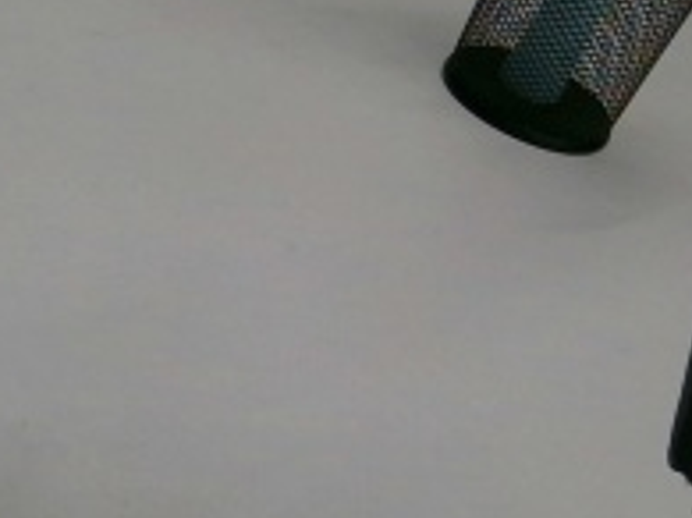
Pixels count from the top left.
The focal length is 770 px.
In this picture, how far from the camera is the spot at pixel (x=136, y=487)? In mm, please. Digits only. 154
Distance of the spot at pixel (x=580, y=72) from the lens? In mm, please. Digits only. 333
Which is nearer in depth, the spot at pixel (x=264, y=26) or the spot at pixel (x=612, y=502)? spot at pixel (x=612, y=502)
